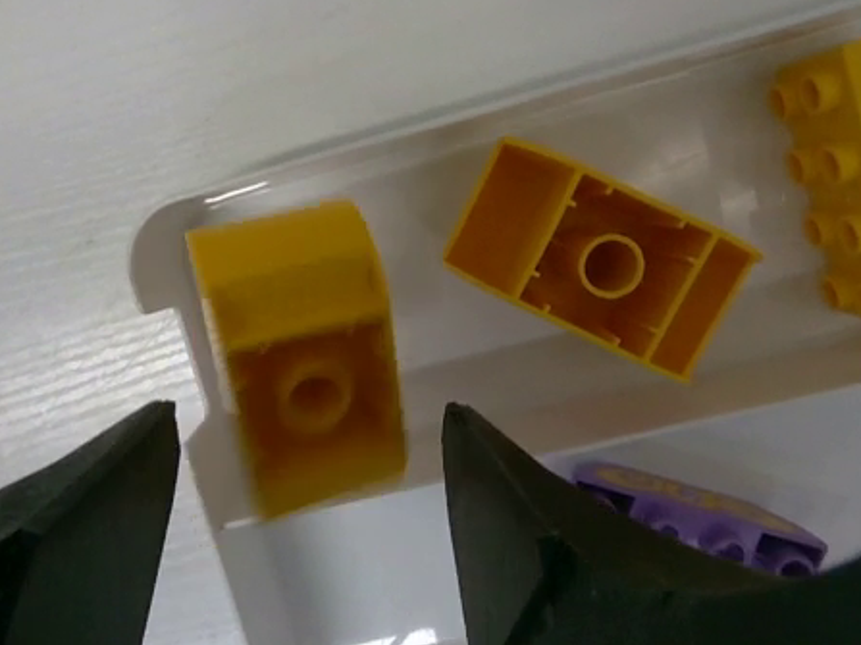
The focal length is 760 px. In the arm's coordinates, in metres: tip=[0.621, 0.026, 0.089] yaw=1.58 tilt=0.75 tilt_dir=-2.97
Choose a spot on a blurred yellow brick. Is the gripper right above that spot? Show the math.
Blurred yellow brick: at (289, 351)
Where the gripper would land: (318, 406)
Offset right in the picture ≈ -0.006 m
Offset up in the picture ≈ 0.012 m
Picture right, in the arm's axes = (cos(yaw), sin(yaw)) = (cos(1.58), sin(1.58)) = (-0.009, 1.000)
Picture up, in the arm's axes = (-sin(yaw), cos(yaw)) = (-1.000, -0.009)
Move = offset right × picture right + offset up × picture up = -0.006 × (-0.009, 1.000) + 0.012 × (-1.000, -0.009) = (-0.012, -0.006) m
Goal = tip + move = (0.621, 0.026) + (-0.012, -0.006) = (0.609, 0.020) m
Length of the move = √((-0.012)² + (-0.006)²) = 0.013 m
Lined up (within 0.02 m)? 0.013 < 0.02, so yes
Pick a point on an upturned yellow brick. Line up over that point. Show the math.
Upturned yellow brick: at (600, 258)
Where the gripper would land: (318, 406)
Offset right in the picture ≈ 0.059 m
Offset up in the picture ≈ 0.031 m
Picture right, in the arm's axes = (cos(yaw), sin(yaw)) = (cos(1.58), sin(1.58)) = (-0.009, 1.000)
Picture up, in the arm's axes = (-sin(yaw), cos(yaw)) = (-1.000, -0.009)
Move = offset right × picture right + offset up × picture up = 0.059 × (-0.009, 1.000) + 0.031 × (-1.000, -0.009) = (-0.032, 0.059) m
Goal = tip + move = (0.621, 0.026) + (-0.032, 0.059) = (0.589, 0.085) m
Length of the move = √((-0.032)² + 0.059²) = 0.067 m
Lined up already (within 0.02 m)? 0.067 ≥ 0.02, so no
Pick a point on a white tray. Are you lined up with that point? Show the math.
White tray: at (349, 590)
Where the gripper would land: (318, 406)
Offset right in the picture ≈ 0.000 m
Offset up in the picture ≈ -0.067 m
Picture right, in the arm's axes = (cos(yaw), sin(yaw)) = (cos(1.58), sin(1.58)) = (-0.009, 1.000)
Picture up, in the arm's axes = (-sin(yaw), cos(yaw)) = (-1.000, -0.009)
Move = offset right × picture right + offset up × picture up = 0.000 × (-0.009, 1.000) + (-0.067) × (-1.000, -0.009) = (0.067, 0.001) m
Goal = tip + move = (0.621, 0.026) + (0.067, 0.001) = (0.688, 0.027) m
Length of the move = √(0.067² + 0.001²) = 0.067 m
Lined up (within 0.02 m)? 0.067 ≥ 0.02, so no
